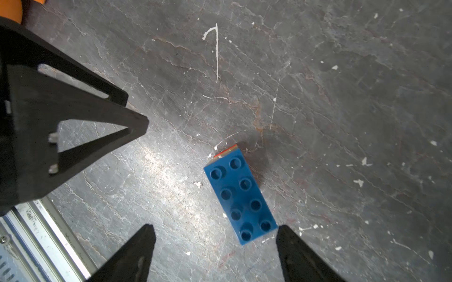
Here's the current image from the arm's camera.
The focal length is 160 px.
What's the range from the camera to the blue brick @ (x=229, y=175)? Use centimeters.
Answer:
12.0 cm
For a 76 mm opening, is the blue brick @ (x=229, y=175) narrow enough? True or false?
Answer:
true
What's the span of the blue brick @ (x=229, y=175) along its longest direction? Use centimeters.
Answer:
6.3 cm
